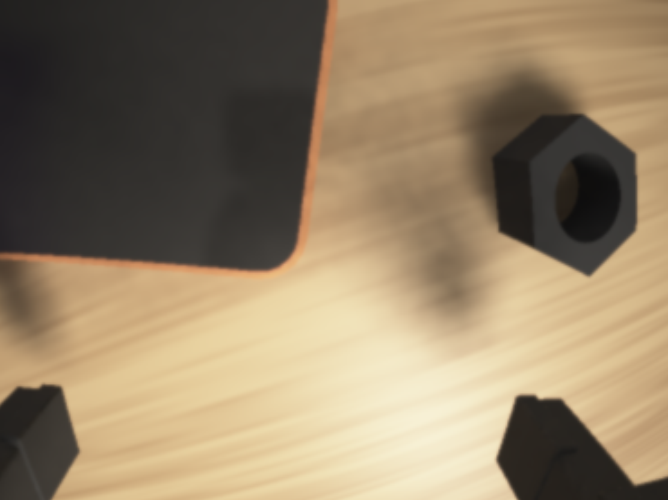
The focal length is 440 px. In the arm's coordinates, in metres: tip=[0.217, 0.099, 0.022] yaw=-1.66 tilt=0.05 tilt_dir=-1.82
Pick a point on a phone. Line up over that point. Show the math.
Phone: pixel (91, 116)
Going straight down, the gripper lands at: (284, 376)
Error right in the image ~ -0.042 m
Error up in the image ~ 0.064 m
Image right, in the arm's axes = (cos(yaw), sin(yaw)) = (cos(-1.66), sin(-1.66)) = (-0.089, -0.996)
Image up, in the arm's axes = (-sin(yaw), cos(yaw)) = (0.996, -0.089)
Move = error right * image right + error up * image up = -0.042 * (-0.089, -0.996) + 0.064 * (0.996, -0.089) = (0.067, 0.036) m
Target = tip + move = (0.217, 0.099) + (0.067, 0.036) = (0.284, 0.135) m
Length of the move = sqrt(0.067**2 + 0.036**2) = 0.076 m
Lined up before the move (within 0.02 m)? 0.076 >= 0.02, so no
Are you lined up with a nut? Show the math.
Nut: pixel (596, 199)
Going straight down, the gripper lands at: (284, 376)
Error right in the image ~ 0.075 m
Error up in the image ~ 0.051 m
Image right, in the arm's axes = (cos(yaw), sin(yaw)) = (cos(-1.66), sin(-1.66)) = (-0.089, -0.996)
Image up, in the arm's axes = (-sin(yaw), cos(yaw)) = (0.996, -0.089)
Move = error right * image right + error up * image up = 0.075 * (-0.089, -0.996) + 0.051 * (0.996, -0.089) = (0.044, -0.079) m
Target = tip + move = (0.217, 0.099) + (0.044, -0.079) = (0.261, 0.020) m
Length of the move = sqrt(0.044**2 + (-0.079)**2) = 0.090 m
Lined up (within 0.02 m)? 0.090 >= 0.02, so no
